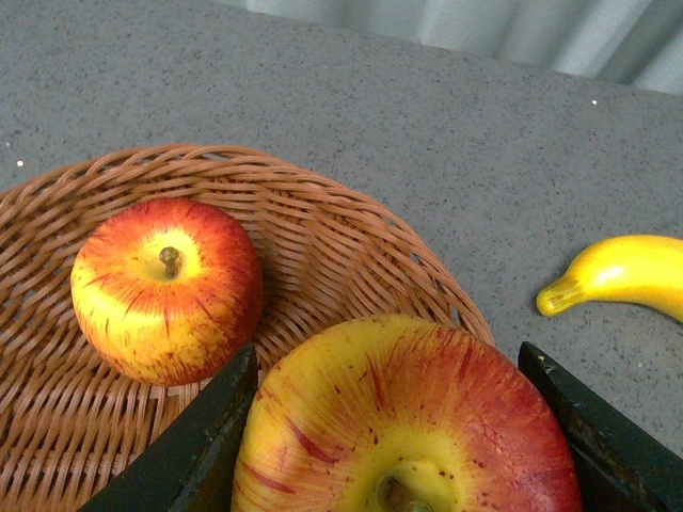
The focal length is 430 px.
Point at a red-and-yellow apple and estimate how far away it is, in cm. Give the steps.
Pixel: (167, 282)
Endpoints: (72, 291), (261, 291)
Size in pixels = 261 - 72 = 189 px
Actual size ≈ 6.7 cm
Depth = focal length * actual size / size in pixels = 430 * 6.7 / 189 = 15.2 cm
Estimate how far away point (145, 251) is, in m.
0.16
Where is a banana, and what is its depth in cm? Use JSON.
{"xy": [636, 269], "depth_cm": 23.5}
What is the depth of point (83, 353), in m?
0.20
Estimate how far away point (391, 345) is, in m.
0.08
